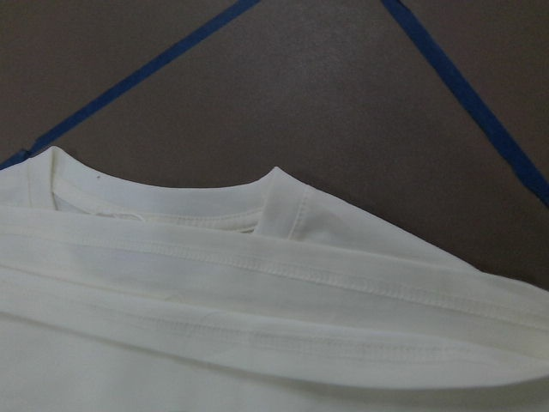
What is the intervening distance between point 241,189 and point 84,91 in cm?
14.9

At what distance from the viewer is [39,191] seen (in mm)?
273

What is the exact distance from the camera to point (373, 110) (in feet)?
0.747

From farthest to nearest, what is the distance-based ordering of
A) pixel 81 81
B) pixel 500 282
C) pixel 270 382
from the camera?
pixel 81 81 > pixel 270 382 > pixel 500 282

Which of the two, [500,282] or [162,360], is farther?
[162,360]

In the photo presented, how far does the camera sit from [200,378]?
0.222m

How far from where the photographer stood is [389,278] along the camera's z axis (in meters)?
0.201

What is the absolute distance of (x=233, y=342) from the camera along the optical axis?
0.217 m

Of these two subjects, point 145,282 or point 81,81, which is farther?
point 81,81

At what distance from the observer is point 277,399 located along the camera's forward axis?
0.206m

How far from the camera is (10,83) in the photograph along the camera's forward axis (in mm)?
313

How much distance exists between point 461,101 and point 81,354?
0.267 m

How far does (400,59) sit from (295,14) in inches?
2.97

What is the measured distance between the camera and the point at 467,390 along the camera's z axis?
7.21 inches

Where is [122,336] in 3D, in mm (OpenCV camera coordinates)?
(-91, 78, 236)

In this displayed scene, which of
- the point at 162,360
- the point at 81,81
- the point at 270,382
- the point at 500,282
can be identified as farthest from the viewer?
the point at 81,81

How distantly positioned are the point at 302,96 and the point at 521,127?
120mm

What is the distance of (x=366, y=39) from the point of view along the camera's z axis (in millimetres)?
238

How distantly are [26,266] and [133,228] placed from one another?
86 millimetres

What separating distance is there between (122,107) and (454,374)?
258 mm

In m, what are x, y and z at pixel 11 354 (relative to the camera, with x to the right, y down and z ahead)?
(-0.171, 0.096, 0.255)

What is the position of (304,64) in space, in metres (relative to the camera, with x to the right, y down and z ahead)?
(0.018, -0.087, 0.246)

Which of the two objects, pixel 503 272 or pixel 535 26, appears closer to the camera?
pixel 503 272
